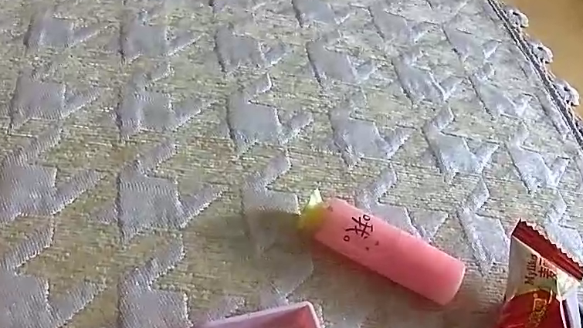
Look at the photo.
The pink tube lands on which side, left or right, if the image is flipped side-to-side?
Answer:
left
Is the horizontal gap from the pink tube to the left edge bigger than half the image width?
Answer:
yes
If this photo were printed on thin paper and viewed from the front, which side would the quilted cloth at (28, 106) be on, right or left?
Answer:
left
